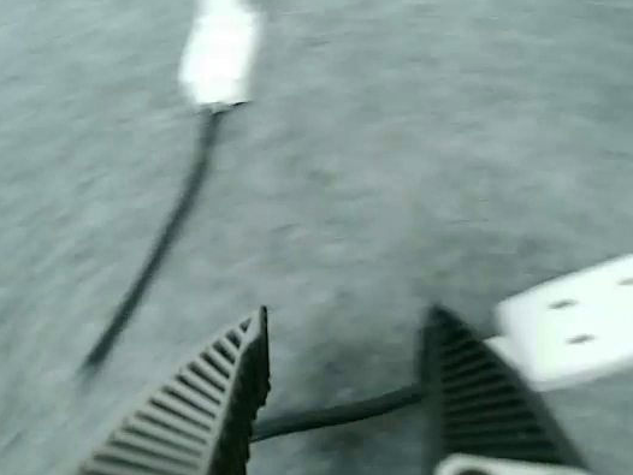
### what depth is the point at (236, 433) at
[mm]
98

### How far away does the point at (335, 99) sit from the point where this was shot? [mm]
197

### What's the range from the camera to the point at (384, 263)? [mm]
175

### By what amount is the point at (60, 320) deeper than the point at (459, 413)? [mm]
79

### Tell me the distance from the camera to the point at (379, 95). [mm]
196

